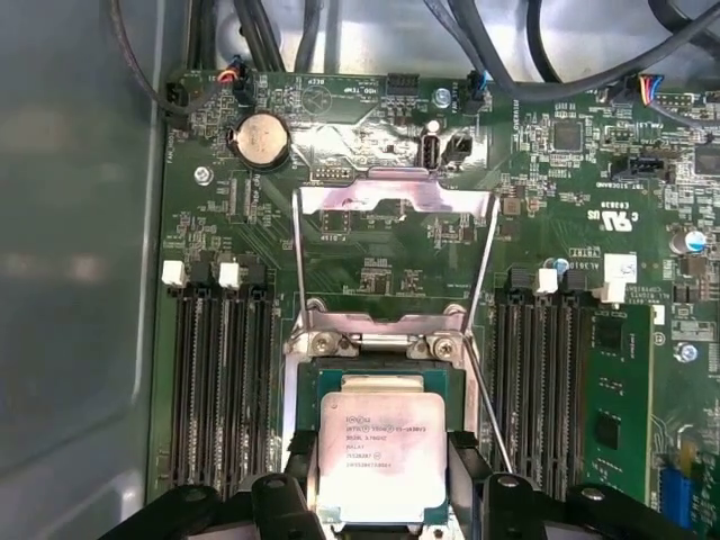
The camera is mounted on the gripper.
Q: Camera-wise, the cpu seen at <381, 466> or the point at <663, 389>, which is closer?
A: The cpu seen at <381, 466>
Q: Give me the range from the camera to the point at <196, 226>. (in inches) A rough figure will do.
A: 7 in
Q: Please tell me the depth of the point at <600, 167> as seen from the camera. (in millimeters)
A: 180 mm
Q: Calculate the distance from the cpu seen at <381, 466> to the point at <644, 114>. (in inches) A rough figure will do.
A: 7 in
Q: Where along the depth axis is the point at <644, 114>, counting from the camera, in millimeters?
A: 181 mm
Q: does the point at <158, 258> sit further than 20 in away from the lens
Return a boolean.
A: False
